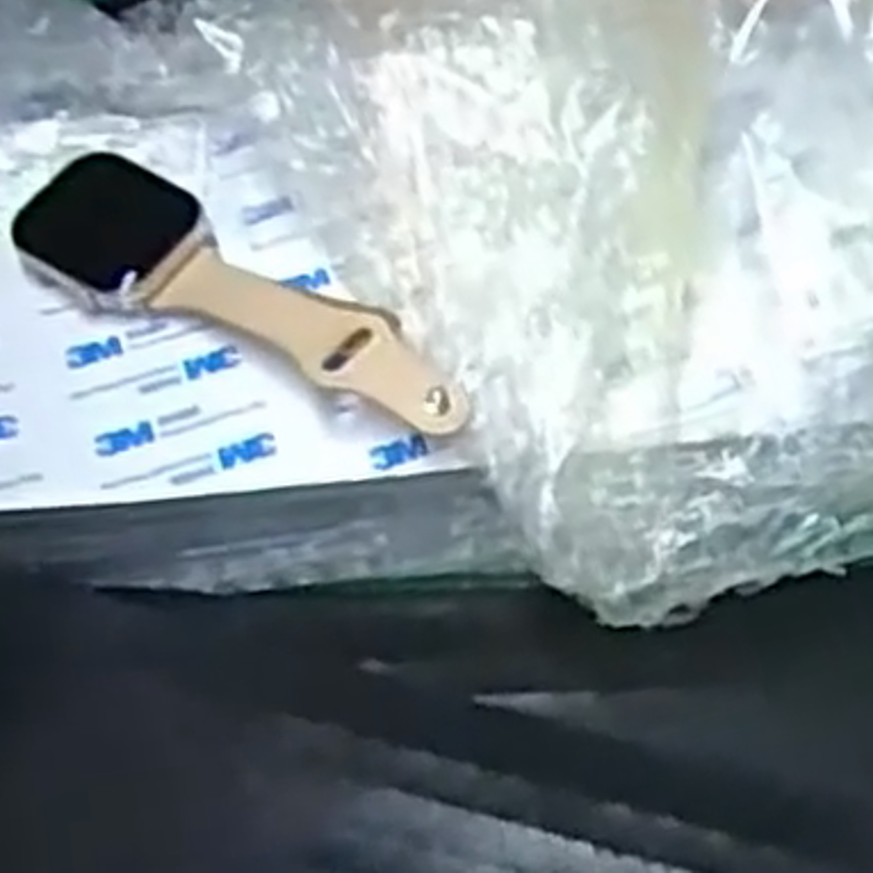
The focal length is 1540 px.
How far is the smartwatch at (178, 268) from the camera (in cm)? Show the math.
Endpoints: (36, 192), (463, 429)
Actual size: about 11.4 cm
Apparent size = sqrt((463 - 36)^2 + (429 - 192)^2) = 488 px
Distance from the camera = focal length * actual size / apparent size = 1540 * 11.4 / 488 = 36.0 cm
